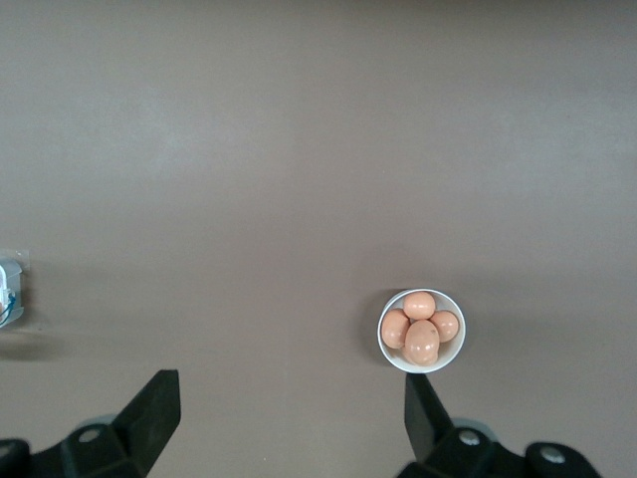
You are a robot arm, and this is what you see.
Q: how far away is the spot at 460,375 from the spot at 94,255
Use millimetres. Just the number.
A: 565
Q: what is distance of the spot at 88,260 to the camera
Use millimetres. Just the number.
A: 550
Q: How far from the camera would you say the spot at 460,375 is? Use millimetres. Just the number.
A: 574
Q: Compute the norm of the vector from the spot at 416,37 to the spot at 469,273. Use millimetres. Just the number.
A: 334
